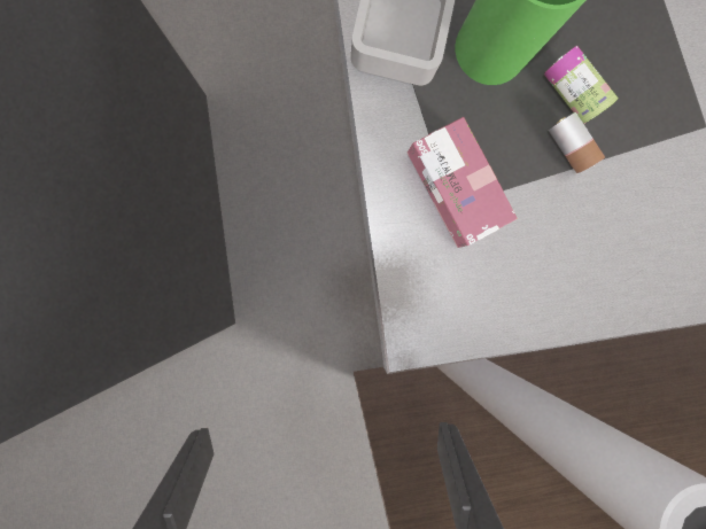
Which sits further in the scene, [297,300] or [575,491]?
[297,300]

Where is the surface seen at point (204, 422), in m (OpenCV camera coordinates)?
(-0.452, 0.484, 1.202)

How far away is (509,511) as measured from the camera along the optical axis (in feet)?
1.542

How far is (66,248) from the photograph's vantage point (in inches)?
18.61

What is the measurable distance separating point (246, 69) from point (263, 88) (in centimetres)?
8.2

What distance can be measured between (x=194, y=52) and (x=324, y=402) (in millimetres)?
1175

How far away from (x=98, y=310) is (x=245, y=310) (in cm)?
70.3

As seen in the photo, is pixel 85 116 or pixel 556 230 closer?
pixel 556 230

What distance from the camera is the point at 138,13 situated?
782mm

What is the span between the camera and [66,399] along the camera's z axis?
17.32 inches

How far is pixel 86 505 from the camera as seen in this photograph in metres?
1.176

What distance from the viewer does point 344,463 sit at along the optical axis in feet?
4.013

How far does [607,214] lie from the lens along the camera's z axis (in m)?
0.380

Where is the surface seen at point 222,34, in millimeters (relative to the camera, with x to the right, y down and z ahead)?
(-416, -729, 1239)

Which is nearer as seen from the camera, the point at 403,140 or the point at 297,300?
the point at 403,140

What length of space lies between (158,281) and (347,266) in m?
0.624

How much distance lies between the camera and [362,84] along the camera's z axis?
369 millimetres
